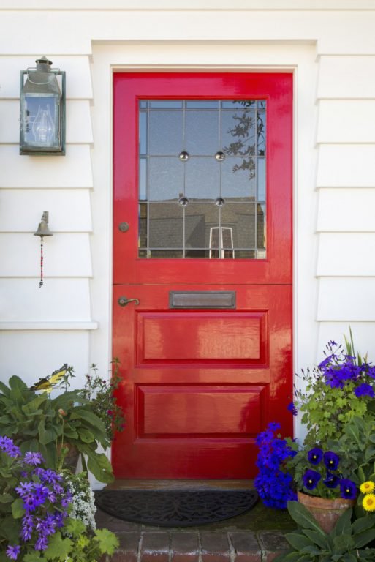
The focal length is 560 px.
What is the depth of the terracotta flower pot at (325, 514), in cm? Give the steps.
Edges: (297, 495), (353, 504)
Real span ≈ 24.7 cm
Span in the image = sqrt((353 - 297)^2 + (504 - 495)^2) = 57 px
Depth = focal length * real span / span in the image = 560 * 24.7 / 57 = 242.7 cm
